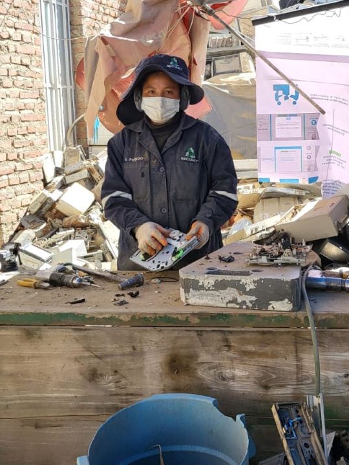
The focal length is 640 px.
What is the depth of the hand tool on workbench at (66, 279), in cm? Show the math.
Edge pixels: (35, 274), (97, 286)
Physical size ≈ 24.8 cm
Size in pixels = √((97 - 35)² + (286 - 274)²) = 63 px
Depth = focal length × physical size / size in pixels = 640 × 24.8 / 63 = 251.9 cm
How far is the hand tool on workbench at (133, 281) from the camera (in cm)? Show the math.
Edge pixels: (119, 288), (144, 277)
Physical size ≈ 10.5 cm
Size in pixels = √((144 - 119)² + (288 - 277)²) = 27 px
Depth = focal length × physical size / size in pixels = 640 × 10.5 / 27 = 248.9 cm
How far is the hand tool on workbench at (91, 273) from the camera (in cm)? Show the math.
Edge pixels: (64, 264), (123, 280)
Physical size ≈ 25.0 cm
Size in pixels = √((123 - 64)² + (280 - 264)²) = 61 px
Depth = focal length × physical size / size in pixels = 640 × 25.0 / 61 = 262.3 cm
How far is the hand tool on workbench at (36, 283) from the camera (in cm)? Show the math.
Edge pixels: (17, 280), (50, 286)
Physical size ≈ 13.4 cm
Size in pixels = √((50 - 17)² + (286 - 280)²) = 34 px
Depth = focal length × physical size / size in pixels = 640 × 13.4 / 34 = 252.2 cm
